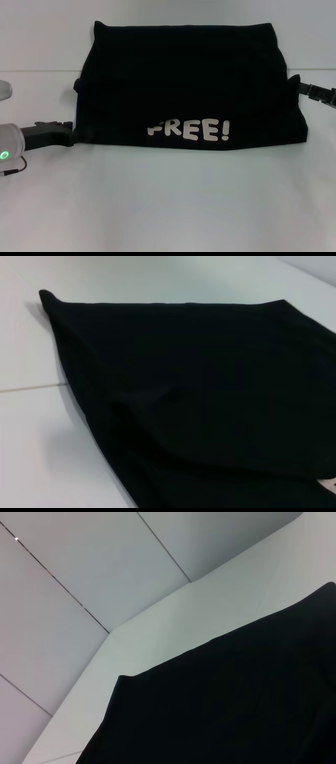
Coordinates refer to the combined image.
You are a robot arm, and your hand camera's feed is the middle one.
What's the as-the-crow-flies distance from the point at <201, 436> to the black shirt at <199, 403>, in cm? 5.1 centimetres.
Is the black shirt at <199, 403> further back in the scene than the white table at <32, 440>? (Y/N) Y.
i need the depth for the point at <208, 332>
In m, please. 0.484 metres.
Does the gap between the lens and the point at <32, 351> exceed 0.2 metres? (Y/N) Y.
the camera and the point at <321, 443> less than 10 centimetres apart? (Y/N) N.
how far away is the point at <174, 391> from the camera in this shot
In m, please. 0.348 metres.
